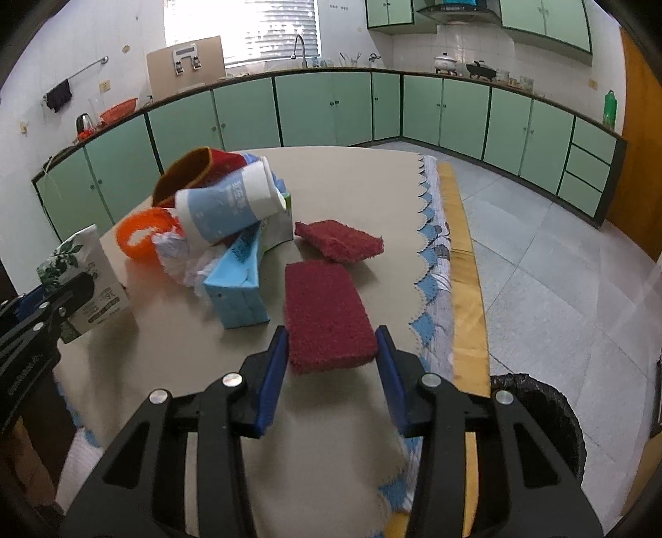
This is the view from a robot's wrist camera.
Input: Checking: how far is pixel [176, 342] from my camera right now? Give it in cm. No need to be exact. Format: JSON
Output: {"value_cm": 16}
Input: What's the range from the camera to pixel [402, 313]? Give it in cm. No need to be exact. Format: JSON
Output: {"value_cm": 17}
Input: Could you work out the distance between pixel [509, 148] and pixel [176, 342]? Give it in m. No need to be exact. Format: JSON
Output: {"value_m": 2.25}
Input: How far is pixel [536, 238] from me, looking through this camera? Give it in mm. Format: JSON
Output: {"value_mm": 1032}
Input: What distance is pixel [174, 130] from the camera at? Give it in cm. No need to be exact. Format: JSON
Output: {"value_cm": 115}
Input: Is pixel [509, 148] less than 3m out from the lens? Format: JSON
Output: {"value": true}
